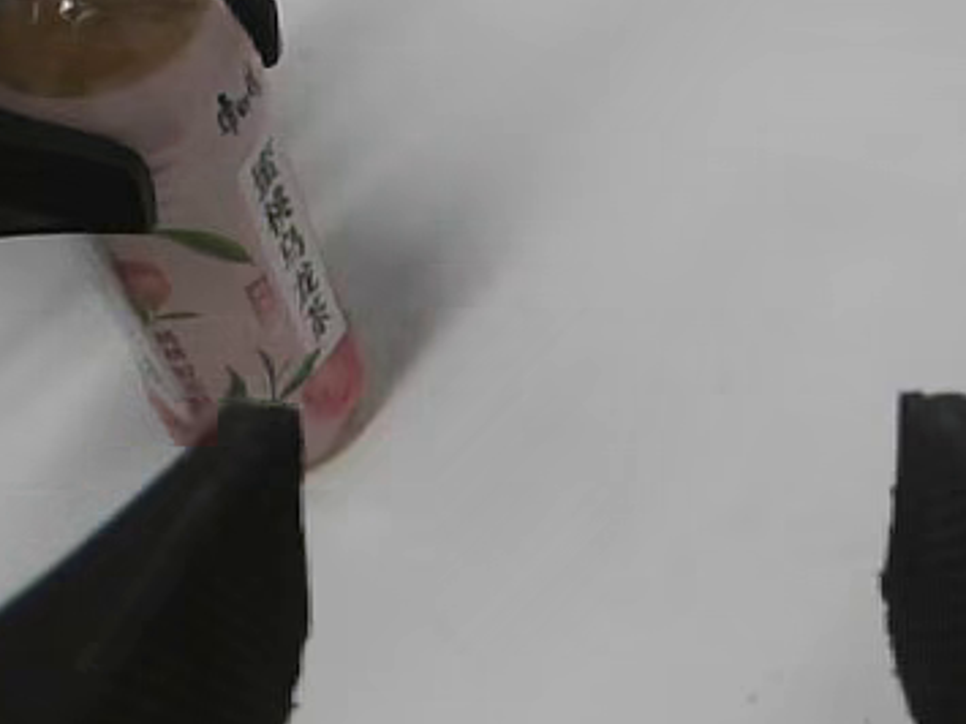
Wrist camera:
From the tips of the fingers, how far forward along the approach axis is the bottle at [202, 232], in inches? Approximately 8.3 inches.
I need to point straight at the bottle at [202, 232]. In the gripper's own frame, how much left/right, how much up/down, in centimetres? Shift 9.8 centimetres left and 7.0 centimetres down.
